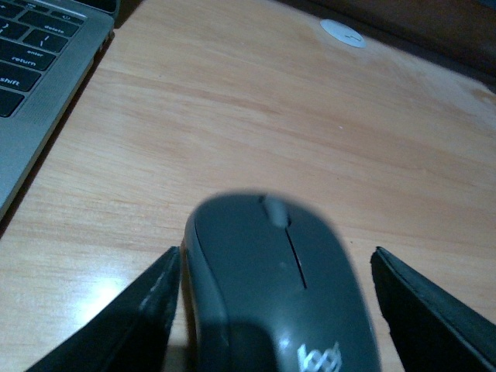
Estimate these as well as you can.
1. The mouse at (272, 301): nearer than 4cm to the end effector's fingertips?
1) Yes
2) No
1
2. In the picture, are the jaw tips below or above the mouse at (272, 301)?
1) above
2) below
1
